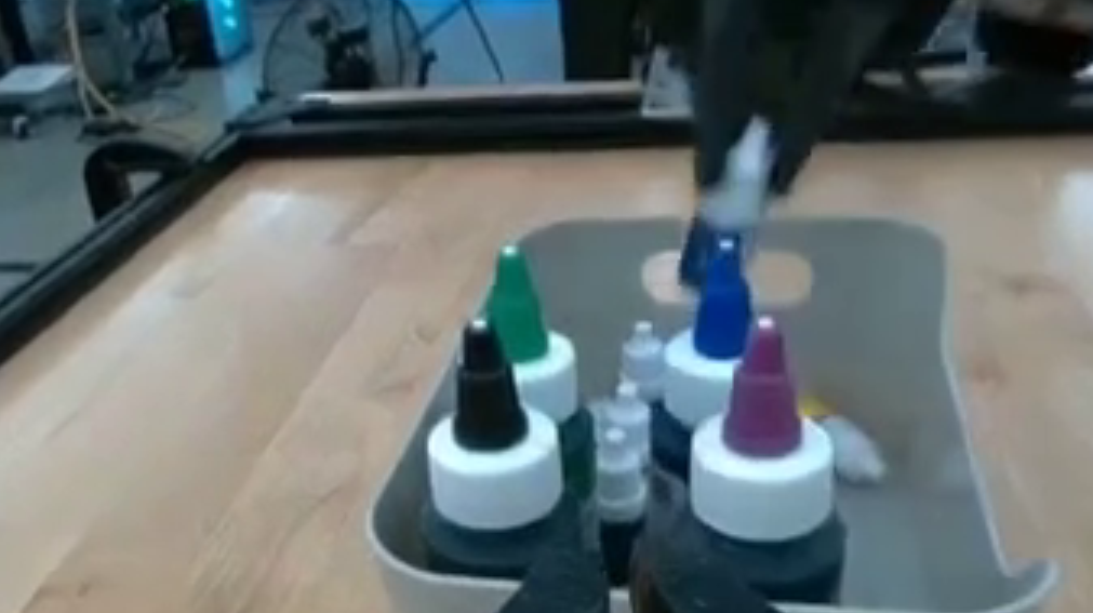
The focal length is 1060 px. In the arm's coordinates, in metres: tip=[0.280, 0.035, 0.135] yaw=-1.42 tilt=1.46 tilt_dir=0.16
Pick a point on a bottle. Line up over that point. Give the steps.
Bottle: pixel (737, 189)
Spot straight below the gripper: below the picture
Offset right in the picture ≈ 0.047 m
Offset up in the picture ≈ 0.177 m
Picture right, in the arm's axes = (cos(yaw), sin(yaw)) = (cos(-1.42), sin(-1.42)) = (0.150, -0.989)
Picture up, in the arm's axes = (-sin(yaw), cos(yaw)) = (0.989, 0.150)
Move = offset right × picture right + offset up × picture up = 0.047 × (0.150, -0.989) + 0.177 × (0.989, 0.150) = (0.182, -0.020) m
New position = tip + move = (0.280, 0.035) + (0.182, -0.020) = (0.462, 0.015) m
Distance to move = √(0.182² + (-0.020)²) = 0.183 m
Lined up before moving (within 0.02 m)? 0.183 ≥ 0.02, so no
